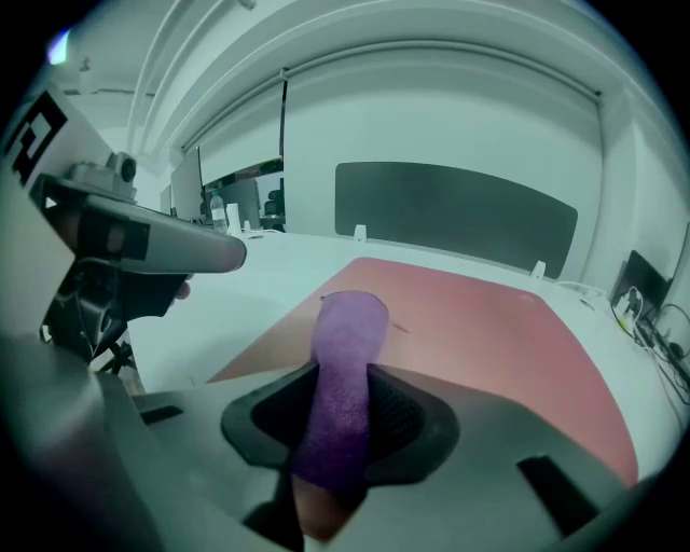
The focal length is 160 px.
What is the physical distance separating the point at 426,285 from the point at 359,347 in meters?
0.20

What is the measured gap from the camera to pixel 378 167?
0.41m

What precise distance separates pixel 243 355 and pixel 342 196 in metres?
0.50

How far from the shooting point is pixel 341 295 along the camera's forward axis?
144 mm

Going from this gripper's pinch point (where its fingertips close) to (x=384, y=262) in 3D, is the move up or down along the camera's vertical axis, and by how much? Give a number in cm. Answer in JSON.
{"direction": "up", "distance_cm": 9.5}

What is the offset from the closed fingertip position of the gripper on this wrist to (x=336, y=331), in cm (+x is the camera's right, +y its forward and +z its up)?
(0.1, 1.0, 1.6)

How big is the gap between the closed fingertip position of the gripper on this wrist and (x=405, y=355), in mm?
71

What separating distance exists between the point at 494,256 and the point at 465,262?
0.333 feet

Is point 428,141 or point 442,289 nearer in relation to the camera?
point 442,289

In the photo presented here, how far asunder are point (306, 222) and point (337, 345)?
2.958 ft

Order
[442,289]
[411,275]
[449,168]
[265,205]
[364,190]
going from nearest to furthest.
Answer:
[442,289], [411,275], [449,168], [364,190], [265,205]

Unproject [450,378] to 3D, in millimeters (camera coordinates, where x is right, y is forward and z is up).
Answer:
(88, 111, -82)

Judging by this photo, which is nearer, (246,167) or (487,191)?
(487,191)

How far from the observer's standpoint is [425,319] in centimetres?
18.1

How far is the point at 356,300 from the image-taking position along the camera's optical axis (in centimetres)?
14.0

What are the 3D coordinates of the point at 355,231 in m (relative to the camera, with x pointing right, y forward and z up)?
(0.032, 0.516, 0.164)

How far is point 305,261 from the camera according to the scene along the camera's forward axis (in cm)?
36.5

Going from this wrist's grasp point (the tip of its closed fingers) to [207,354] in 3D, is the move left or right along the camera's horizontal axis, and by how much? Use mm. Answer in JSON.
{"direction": "left", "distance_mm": 139}

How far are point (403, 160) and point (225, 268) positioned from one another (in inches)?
30.71

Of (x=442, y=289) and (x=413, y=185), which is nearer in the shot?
(x=442, y=289)

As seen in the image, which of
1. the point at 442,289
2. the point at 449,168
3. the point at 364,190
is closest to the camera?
the point at 442,289

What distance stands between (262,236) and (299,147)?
568mm

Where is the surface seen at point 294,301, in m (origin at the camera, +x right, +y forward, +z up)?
(-0.072, 0.227, -0.028)

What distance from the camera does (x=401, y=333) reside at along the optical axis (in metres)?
0.16

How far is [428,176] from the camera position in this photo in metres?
0.37

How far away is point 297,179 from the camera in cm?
80.8

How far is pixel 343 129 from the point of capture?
610 mm
